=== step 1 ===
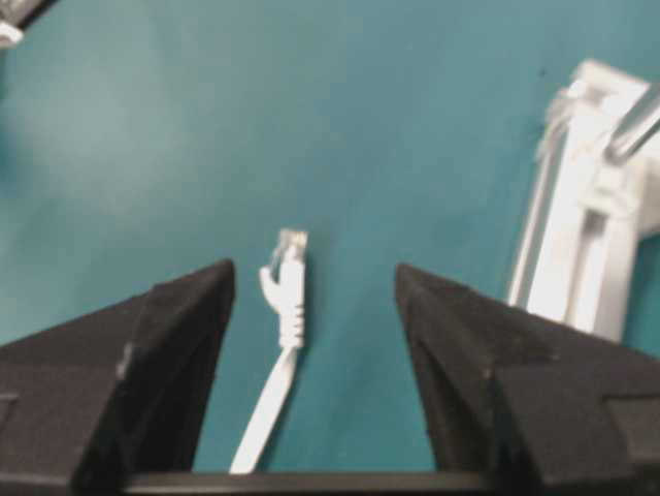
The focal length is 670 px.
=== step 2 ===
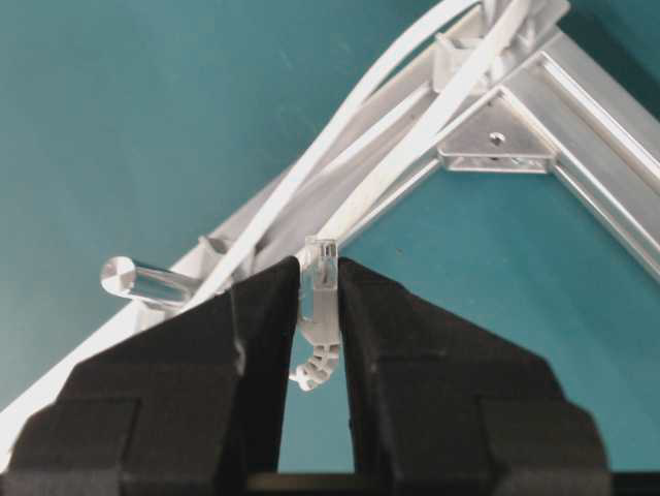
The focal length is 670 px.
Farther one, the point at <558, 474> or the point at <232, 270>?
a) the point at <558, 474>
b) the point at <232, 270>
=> b) the point at <232, 270>
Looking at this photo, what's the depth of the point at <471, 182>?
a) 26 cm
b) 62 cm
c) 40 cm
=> a) 26 cm
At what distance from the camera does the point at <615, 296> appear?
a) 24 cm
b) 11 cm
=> a) 24 cm
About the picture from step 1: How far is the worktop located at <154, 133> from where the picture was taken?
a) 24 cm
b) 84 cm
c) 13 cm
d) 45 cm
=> a) 24 cm
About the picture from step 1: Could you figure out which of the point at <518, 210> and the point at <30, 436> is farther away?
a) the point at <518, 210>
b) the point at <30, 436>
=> a) the point at <518, 210>
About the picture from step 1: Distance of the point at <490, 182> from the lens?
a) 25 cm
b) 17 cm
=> a) 25 cm
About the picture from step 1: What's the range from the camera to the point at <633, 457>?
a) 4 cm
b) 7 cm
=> b) 7 cm
